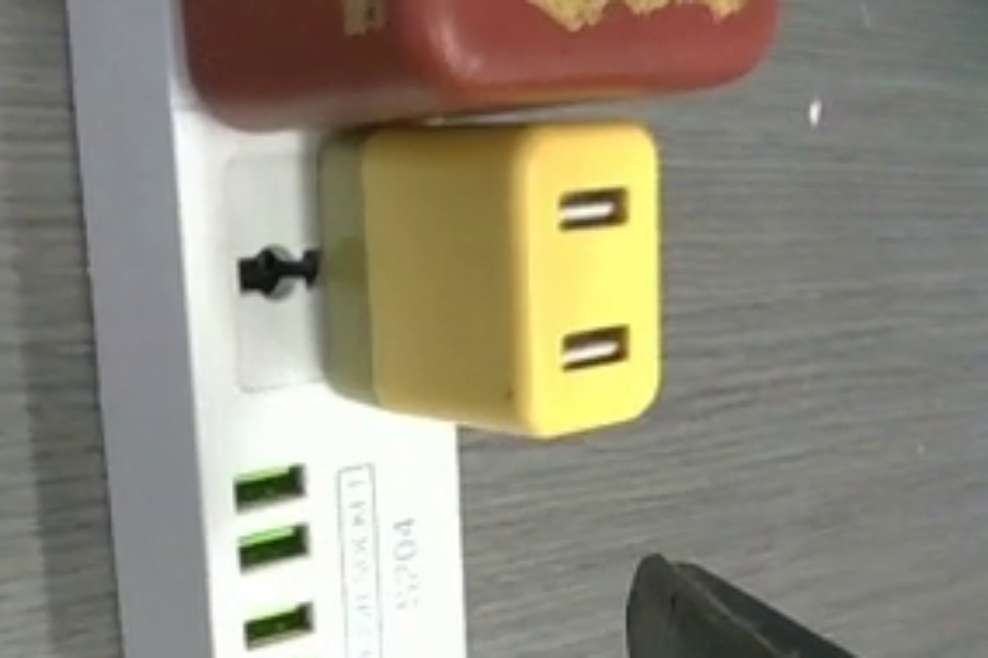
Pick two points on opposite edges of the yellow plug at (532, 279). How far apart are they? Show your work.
Actual size ≈ 4.9 cm
Edges: (320, 286), (657, 276)
Apparent size = √((657 - 320)² + (286 - 276)²) = 337 px
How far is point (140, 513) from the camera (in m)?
0.214
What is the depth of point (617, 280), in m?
0.177
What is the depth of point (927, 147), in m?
0.339
